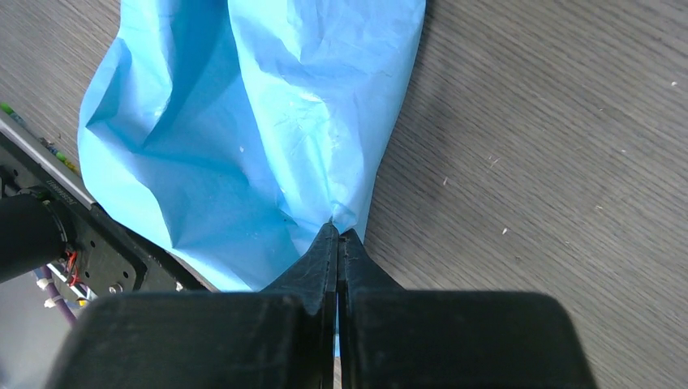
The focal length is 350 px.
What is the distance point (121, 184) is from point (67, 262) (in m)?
0.25

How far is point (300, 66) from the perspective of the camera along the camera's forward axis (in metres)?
0.12

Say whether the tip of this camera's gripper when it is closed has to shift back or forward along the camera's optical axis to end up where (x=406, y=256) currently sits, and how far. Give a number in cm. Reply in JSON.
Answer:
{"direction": "forward", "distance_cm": 3.4}

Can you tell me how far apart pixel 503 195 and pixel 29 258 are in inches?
13.28

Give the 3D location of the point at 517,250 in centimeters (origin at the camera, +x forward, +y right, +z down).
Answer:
(15.9, 7.8, 2.5)

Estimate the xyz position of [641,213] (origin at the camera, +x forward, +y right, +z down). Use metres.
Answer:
(0.136, 0.116, 0.007)

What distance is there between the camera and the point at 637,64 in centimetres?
12.3

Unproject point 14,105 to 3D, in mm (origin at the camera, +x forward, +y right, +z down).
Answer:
(290, -277, -75)

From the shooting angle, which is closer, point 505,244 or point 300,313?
point 300,313

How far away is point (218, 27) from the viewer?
0.14m

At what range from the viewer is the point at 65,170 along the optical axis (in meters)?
0.29

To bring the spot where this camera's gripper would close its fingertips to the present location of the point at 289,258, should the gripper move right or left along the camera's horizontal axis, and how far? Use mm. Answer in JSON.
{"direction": "left", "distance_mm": 21}

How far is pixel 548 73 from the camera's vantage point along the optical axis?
5.28 inches

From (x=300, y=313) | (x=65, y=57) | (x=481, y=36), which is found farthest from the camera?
(x=65, y=57)

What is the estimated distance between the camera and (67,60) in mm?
245

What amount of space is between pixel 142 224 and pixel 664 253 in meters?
0.20

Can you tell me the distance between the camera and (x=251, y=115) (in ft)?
0.48

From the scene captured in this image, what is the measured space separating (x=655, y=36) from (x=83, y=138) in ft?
0.66

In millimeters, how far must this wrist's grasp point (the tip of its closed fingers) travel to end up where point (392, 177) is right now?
43

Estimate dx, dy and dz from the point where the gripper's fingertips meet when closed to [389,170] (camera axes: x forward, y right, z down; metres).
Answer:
(0.023, 0.025, -0.029)

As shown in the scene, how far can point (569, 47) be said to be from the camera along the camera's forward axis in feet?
0.42

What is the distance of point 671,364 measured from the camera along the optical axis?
148mm

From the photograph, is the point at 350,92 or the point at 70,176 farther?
the point at 70,176

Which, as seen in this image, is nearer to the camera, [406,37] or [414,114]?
[406,37]

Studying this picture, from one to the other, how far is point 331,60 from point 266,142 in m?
0.04

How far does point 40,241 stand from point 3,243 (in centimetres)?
2.2

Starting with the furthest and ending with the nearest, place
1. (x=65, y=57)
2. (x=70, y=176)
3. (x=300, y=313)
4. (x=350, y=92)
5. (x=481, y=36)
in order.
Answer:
(x=70, y=176) → (x=65, y=57) → (x=481, y=36) → (x=350, y=92) → (x=300, y=313)
